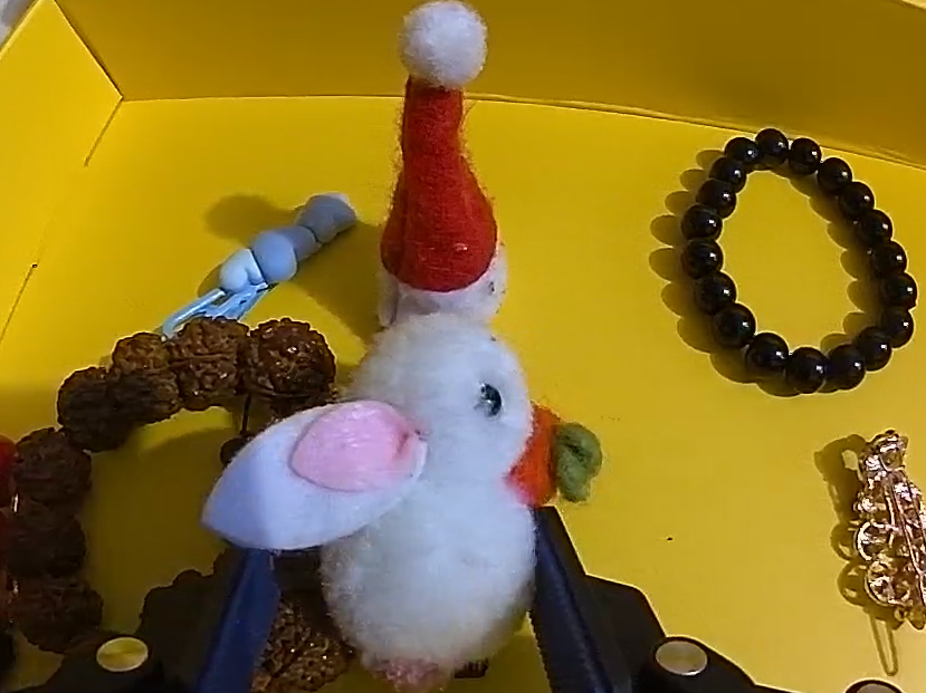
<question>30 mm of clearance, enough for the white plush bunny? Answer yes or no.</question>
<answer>no</answer>
